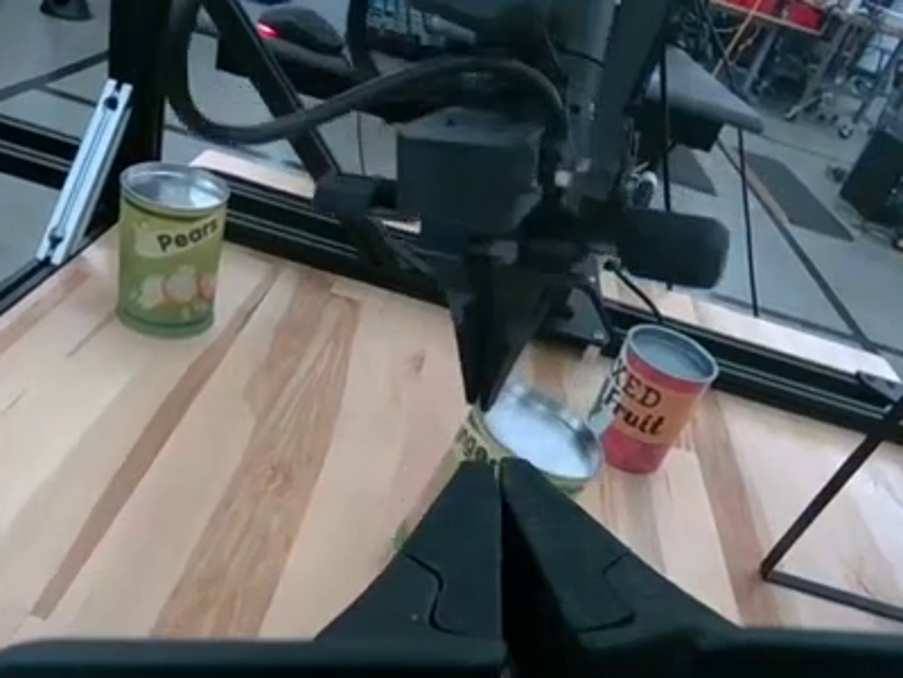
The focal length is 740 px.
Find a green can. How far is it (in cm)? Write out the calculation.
Location: (174, 195)
Edge pixels: (165, 335), (176, 166)
Size in pixels = sqrt((176 - 165)^2 + (335 - 166)^2) = 169 px
Physical size ≈ 11.5 cm
Depth = focal length * physical size / size in pixels = 740 * 11.5 / 169 = 50.4 cm
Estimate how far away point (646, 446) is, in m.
0.507
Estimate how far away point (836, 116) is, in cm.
453.1
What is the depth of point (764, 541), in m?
0.498
